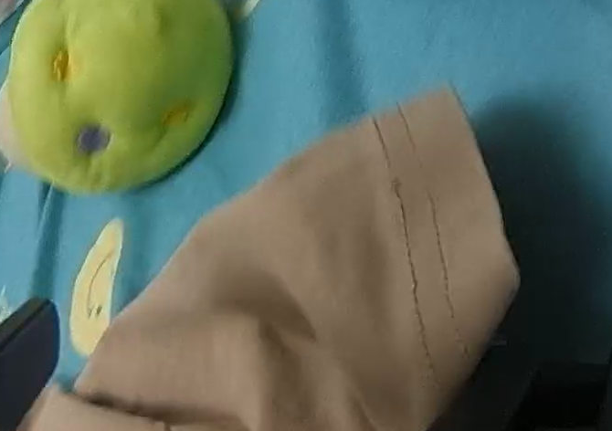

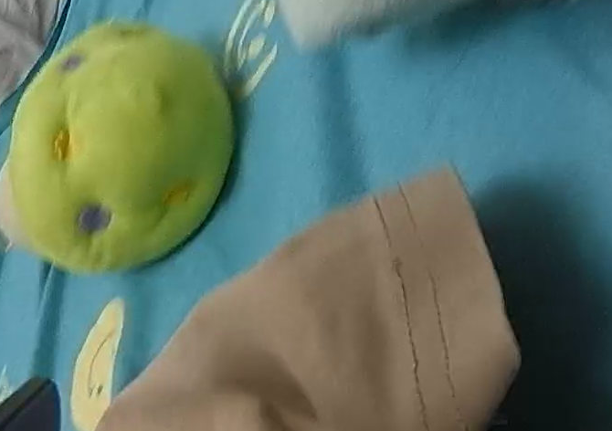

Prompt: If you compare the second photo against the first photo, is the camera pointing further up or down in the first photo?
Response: down

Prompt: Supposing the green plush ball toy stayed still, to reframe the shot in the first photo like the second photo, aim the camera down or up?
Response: up

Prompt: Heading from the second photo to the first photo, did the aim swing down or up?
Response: down

